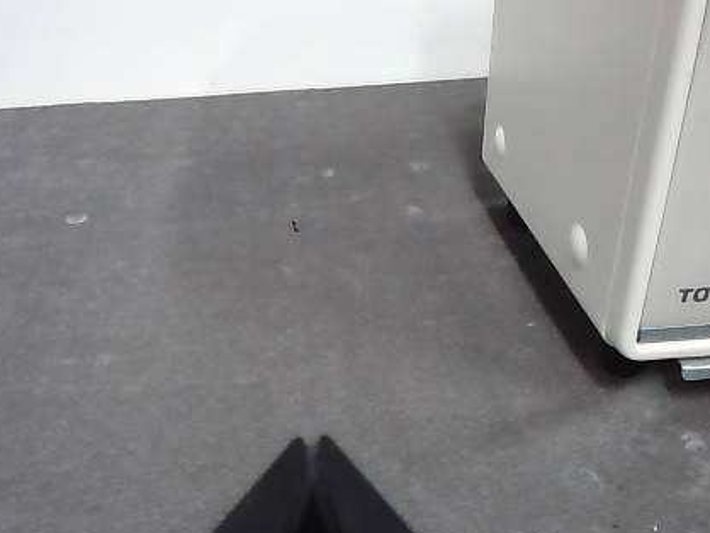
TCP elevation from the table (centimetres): 13.1
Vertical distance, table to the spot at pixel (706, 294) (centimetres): 5.2
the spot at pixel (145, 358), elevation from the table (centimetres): 0.0
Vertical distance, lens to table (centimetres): 21.9
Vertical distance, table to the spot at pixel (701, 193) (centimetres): 9.6
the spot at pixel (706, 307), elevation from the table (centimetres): 4.6
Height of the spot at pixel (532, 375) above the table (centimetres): 0.0
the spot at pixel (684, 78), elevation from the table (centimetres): 13.9
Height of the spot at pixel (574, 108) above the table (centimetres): 10.7
